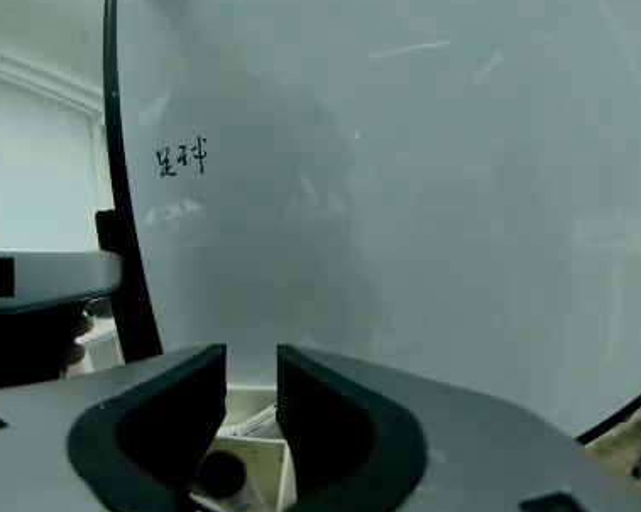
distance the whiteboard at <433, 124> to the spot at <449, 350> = 15.7 centimetres
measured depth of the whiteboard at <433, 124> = 16.3 centimetres
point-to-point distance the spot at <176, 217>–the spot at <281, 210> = 8.4 centimetres
